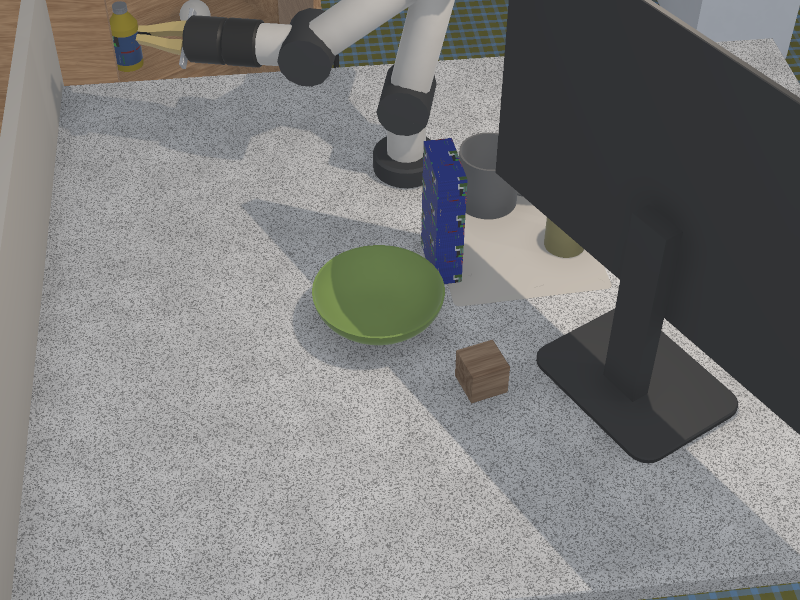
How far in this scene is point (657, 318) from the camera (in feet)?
4.869

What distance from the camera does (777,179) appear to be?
4.077 ft

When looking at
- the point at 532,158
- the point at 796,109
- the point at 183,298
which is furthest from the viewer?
the point at 183,298

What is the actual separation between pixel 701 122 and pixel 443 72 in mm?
846

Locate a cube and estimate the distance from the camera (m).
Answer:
[482, 371], 1.558 m

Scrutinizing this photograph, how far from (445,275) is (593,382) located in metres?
0.259

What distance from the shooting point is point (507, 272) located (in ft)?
5.758

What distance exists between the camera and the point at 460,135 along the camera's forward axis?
1973 millimetres

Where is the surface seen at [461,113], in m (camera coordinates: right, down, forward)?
(0.097, -0.294, 2.013)

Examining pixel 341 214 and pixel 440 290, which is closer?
pixel 440 290

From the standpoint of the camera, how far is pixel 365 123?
1.992 meters

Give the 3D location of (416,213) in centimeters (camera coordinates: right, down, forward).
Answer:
(2.4, -12.5, 184.2)

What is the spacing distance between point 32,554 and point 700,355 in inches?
33.71

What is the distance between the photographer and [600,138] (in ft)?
4.784

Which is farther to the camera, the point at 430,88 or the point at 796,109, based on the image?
the point at 430,88

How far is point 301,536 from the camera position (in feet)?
4.743

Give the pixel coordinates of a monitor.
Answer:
(659,211)

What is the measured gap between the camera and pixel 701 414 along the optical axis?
156.5cm

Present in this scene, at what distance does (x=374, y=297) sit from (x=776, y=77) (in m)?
0.833
